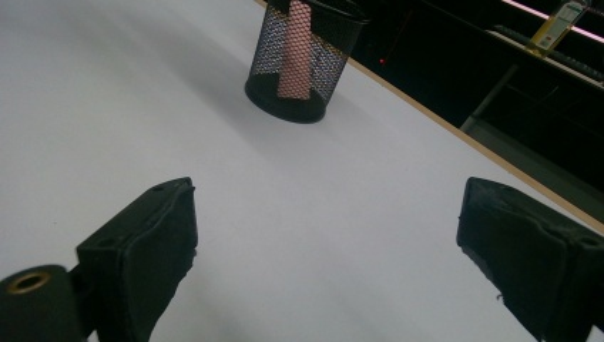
**Question:** Depth check: which is nearer the camera, pixel 490,90 or pixel 175,277?
**Answer:** pixel 175,277

**Question:** Give me the depth of pixel 389,319. (Unit: mm) Just the number.
**Answer:** 160

**Question:** How much extra depth does pixel 560,94 have over pixel 576,215, in mm? Just the number.
**Answer:** 969

